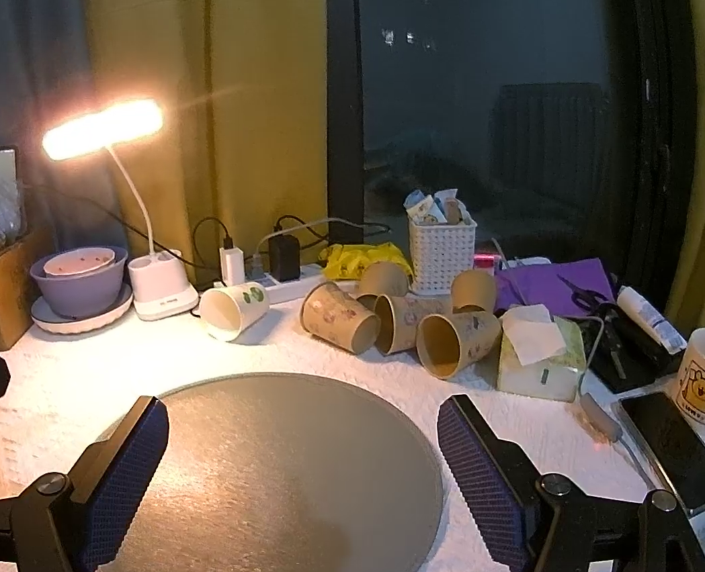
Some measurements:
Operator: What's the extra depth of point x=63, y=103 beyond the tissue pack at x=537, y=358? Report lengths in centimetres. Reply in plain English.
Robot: The camera's distance to point x=63, y=103 is greater than its distance to the tissue pack at x=537, y=358 by 10.0cm.
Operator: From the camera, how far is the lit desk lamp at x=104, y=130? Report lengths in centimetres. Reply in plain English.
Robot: From the lens, the lit desk lamp at x=104, y=130 is about 40.5cm away.
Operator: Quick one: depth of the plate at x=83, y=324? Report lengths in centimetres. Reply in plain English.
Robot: The distance from the camera to the plate at x=83, y=324 is 49.5cm.
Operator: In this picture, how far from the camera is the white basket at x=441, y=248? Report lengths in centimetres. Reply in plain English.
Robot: Along the camera's viewing axis, the white basket at x=441, y=248 is 62.6cm out.
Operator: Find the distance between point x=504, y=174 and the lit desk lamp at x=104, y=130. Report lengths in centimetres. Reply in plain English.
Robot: Point x=504, y=174 and the lit desk lamp at x=104, y=130 sit about 78.8cm from each other.
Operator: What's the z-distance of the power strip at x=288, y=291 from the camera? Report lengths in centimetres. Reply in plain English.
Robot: The power strip at x=288, y=291 lies at roughly 64.2cm from the camera.
